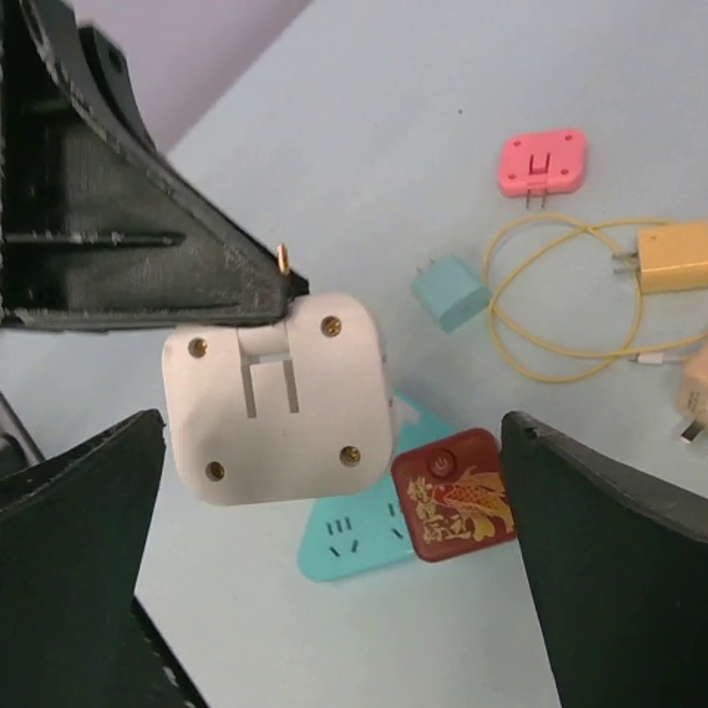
A curtain drawn across the picture starting from the left side would cover which first, the yellow charger @ (676, 254) or the teal socket strip?
the teal socket strip
If both were the same real size, which would look smaller in the photo: the small teal charger @ (450, 291) or the red cube adapter?
the small teal charger
Looking at a see-through print of this image from behind, is the small teal charger @ (450, 291) to the right or left of the white plug @ (275, 396)?
left
Slicing the image top to bottom at a point between the yellow charger @ (676, 254) and the teal socket strip, would the yellow charger @ (676, 254) be in the right or left half?
right
From the point of view of a person staring straight into this camera, is the pink plug @ (543, 160) toward their right or left?
left
If your gaze crosses the photo side to side and lands on the white plug @ (275, 396) later than the pink plug @ (543, 160), which edge is it heading toward, left or right?
left
